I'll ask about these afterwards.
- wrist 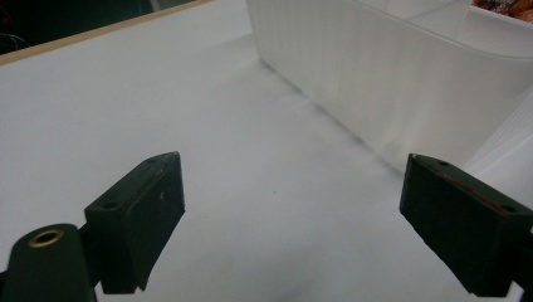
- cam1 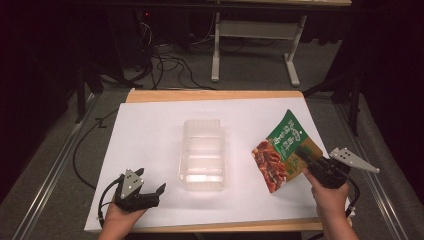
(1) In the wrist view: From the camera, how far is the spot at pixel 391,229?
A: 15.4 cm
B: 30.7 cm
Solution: A
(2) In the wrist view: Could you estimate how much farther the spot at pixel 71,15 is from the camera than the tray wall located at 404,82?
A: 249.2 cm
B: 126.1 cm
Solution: B
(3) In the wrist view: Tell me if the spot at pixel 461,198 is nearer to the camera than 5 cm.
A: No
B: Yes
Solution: A
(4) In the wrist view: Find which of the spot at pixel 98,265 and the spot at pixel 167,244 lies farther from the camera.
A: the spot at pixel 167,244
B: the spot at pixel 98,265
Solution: A
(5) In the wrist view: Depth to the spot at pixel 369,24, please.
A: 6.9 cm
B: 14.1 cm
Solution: B
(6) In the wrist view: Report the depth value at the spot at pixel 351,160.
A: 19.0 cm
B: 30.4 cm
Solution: A
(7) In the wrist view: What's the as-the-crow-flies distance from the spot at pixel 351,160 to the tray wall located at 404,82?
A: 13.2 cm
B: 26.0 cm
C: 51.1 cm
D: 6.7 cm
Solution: D
